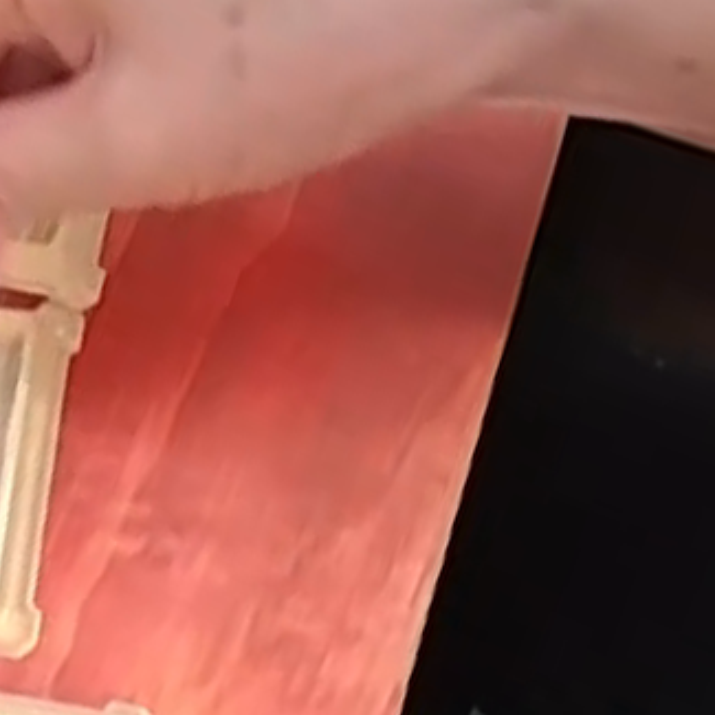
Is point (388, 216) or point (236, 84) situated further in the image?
point (388, 216)

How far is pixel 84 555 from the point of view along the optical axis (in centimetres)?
34.5

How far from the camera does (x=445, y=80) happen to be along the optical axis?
278 millimetres

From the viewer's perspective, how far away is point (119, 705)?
33.0cm

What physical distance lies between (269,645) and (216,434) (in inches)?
2.00

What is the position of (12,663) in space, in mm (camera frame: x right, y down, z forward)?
(-75, 66, 336)

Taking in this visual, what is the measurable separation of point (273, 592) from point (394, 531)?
0.03m

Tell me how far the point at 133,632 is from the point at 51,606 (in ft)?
0.06

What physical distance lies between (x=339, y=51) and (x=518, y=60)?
0.107ft

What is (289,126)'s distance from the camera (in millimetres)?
277

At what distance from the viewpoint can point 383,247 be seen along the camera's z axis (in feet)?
1.20

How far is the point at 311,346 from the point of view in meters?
0.36

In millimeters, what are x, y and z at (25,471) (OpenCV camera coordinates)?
(-74, 25, 347)

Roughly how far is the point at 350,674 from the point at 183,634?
0.122 ft

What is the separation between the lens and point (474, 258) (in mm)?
367

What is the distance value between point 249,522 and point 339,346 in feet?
0.15

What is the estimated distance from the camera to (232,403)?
360 mm

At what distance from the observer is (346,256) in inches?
14.41

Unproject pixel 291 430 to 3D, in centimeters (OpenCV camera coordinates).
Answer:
(-1.5, 1.7, 35.9)
